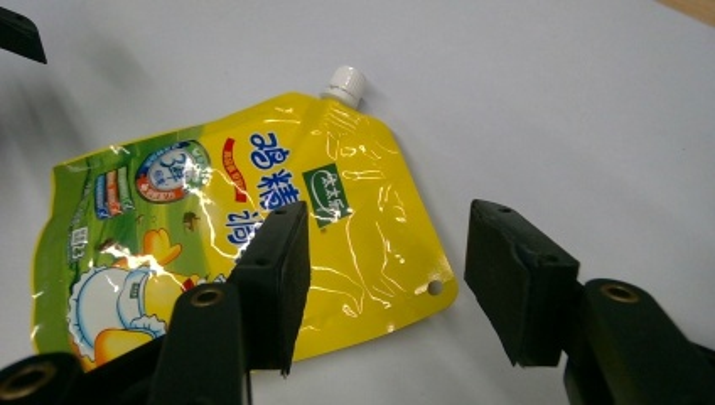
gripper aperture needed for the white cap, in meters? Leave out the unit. 0.019
